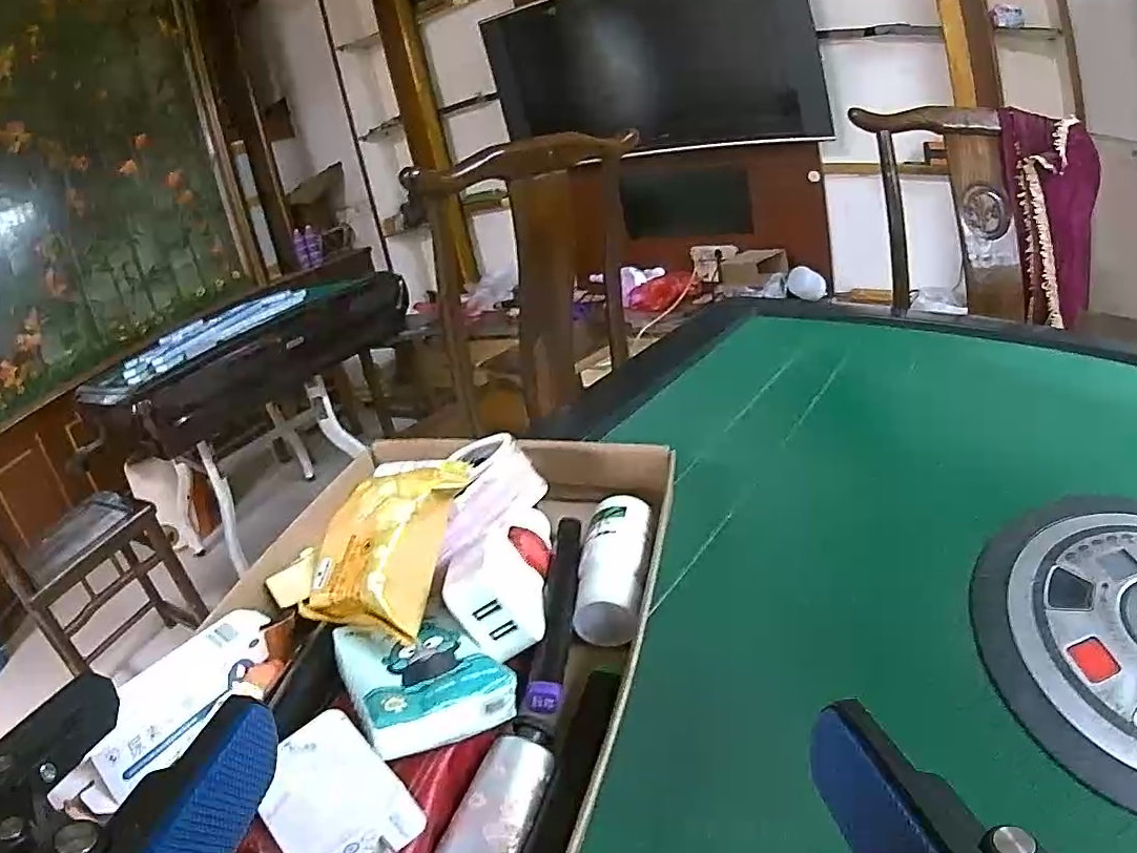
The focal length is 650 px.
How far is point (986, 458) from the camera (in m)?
0.346
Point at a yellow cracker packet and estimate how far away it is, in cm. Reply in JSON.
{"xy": [385, 544], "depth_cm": 24.7}
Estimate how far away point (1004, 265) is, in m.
0.866
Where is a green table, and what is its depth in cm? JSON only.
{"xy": [866, 473], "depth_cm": 36.5}
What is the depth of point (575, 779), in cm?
21.5
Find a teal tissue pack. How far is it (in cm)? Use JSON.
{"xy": [422, 678], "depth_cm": 22.6}
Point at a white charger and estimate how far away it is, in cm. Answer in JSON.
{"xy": [494, 609], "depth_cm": 24.5}
